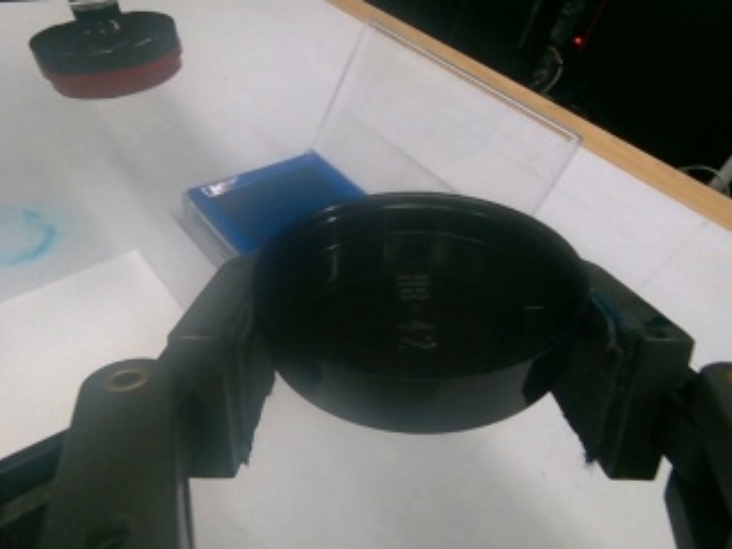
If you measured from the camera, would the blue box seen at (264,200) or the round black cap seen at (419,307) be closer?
The round black cap
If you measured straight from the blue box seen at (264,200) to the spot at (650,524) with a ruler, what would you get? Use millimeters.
226 millimeters
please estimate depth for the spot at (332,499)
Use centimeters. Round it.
18 centimeters
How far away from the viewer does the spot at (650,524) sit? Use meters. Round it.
0.19 meters
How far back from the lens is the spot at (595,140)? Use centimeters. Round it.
46 centimeters
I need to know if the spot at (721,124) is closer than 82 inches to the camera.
Yes
